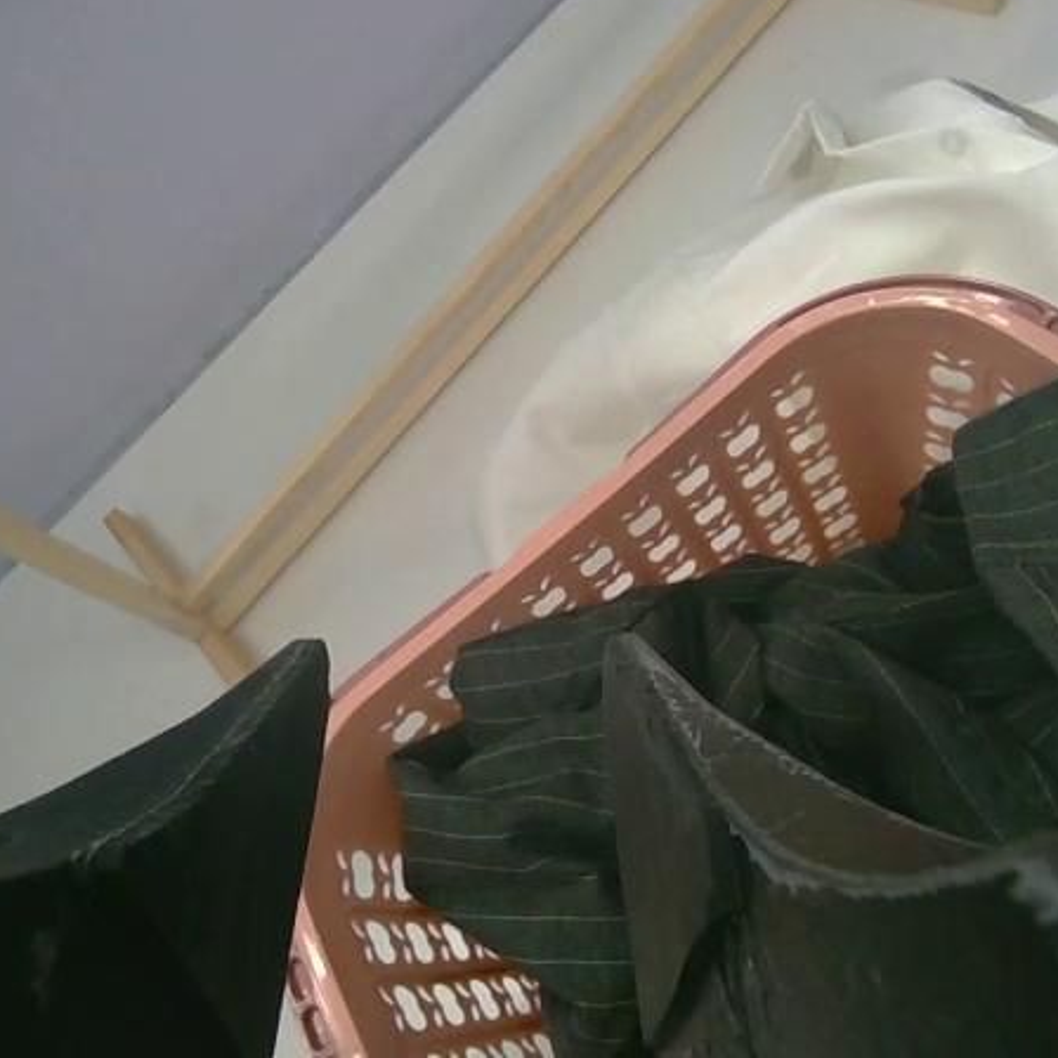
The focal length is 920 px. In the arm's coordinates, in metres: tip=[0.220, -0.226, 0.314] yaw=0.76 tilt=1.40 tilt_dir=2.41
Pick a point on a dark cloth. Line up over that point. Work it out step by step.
Dark cloth: pixel (931, 693)
Spot straight below the gripper: (777, 900)
Error right in the image ≈ 0.073 m
Error up in the image ≈ 0.039 m
Image right, in the arm's axes = (cos(yaw), sin(yaw)) = (cos(0.76), sin(0.76)) = (0.725, 0.689)
Image up, in the arm's axes = (-sin(yaw), cos(yaw)) = (-0.689, 0.725)
Move = error right * image right + error up * image up = 0.073 * (0.725, 0.689) + 0.039 * (-0.689, 0.725) = (0.026, 0.079) m
Target = tip + move = (0.220, -0.226) + (0.026, 0.079) = (0.246, -0.147) m
Length of the move = sqrt(0.026^2 + 0.079^2) = 0.083 m
Lined up already (within 0.02 m)? 0.083 >= 0.02, so no
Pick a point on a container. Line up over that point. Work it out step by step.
Container: pixel (789, 456)
Spot straight below the gripper: (777, 900)
Error right in the image ≈ 0.045 m
Error up in the image ≈ 0.135 m
Image right, in the arm's axes = (cos(yaw), sin(yaw)) = (cos(0.76), sin(0.76)) = (0.725, 0.689)
Image up, in the arm's axes = (-sin(yaw), cos(yaw)) = (-0.689, 0.725)
Move = error right * image right + error up * image up = 0.045 * (0.725, 0.689) + 0.135 * (-0.689, 0.725) = (-0.060, 0.129) m
Target = tip + move = (0.220, -0.226) + (-0.060, 0.129) = (0.160, -0.097) m
Length of the move = sqrt((-0.060)^2 + 0.129^2) = 0.142 m
Lined up already (within 0.02 m)? 0.142 >= 0.02, so no
